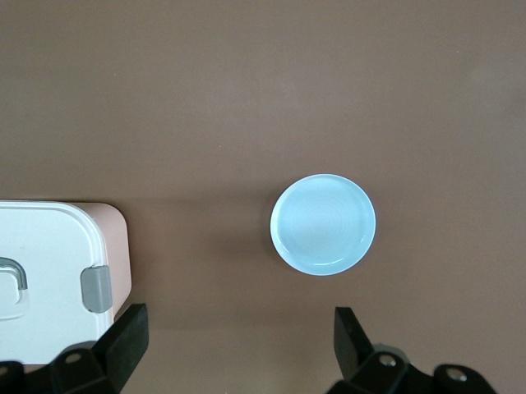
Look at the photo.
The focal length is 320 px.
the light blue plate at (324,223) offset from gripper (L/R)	right 12.2 centimetres
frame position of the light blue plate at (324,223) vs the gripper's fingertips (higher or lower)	higher
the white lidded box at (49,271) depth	42.9 centimetres
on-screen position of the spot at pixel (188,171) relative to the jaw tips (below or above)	above
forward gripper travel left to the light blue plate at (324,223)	41.1 centimetres
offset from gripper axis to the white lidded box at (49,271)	left 28.0 centimetres and down 7.0 centimetres
